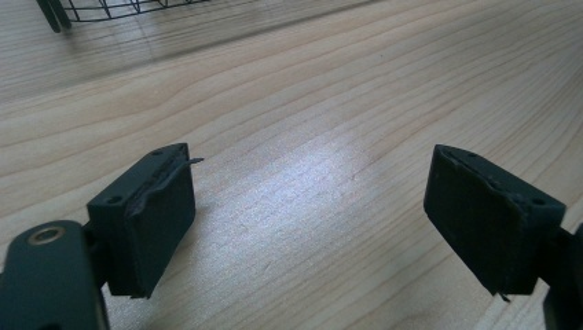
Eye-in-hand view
[request] Is it point 571,149 or point 464,244 that's closer to the camera?
[reply] Point 464,244 is in front.
[request] Which of these is closer to the viewer: point 532,109 or point 363,290?
[reply] Point 363,290 sits closer.
[request] What's the depth to point 428,46?
[reply] Point 428,46 sits about 181mm away.
[request] Has point 435,72 got more than 400mm of space between it and the camera? (yes/no)
[reply] No.
[request] Need depth of point 300,47 from the camera.
[reply] 161mm or so.
